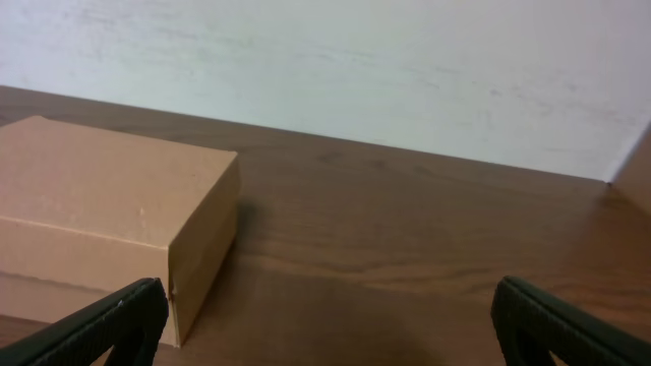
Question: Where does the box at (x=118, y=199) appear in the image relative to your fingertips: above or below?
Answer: Above.

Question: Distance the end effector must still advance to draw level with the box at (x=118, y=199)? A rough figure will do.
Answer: About 12 centimeters.

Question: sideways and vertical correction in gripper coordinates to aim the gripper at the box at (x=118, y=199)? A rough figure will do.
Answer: Left: 14 centimeters, down: 3 centimeters.

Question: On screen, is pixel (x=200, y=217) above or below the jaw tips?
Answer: Above.

